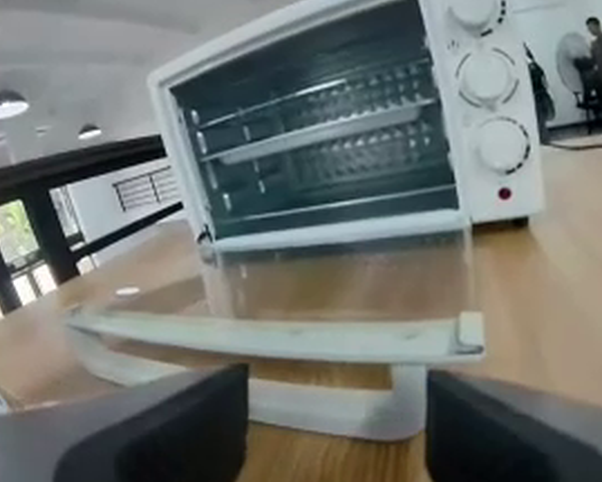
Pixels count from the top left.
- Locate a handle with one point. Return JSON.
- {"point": [307, 404]}
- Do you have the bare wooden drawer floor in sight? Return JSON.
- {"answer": false}
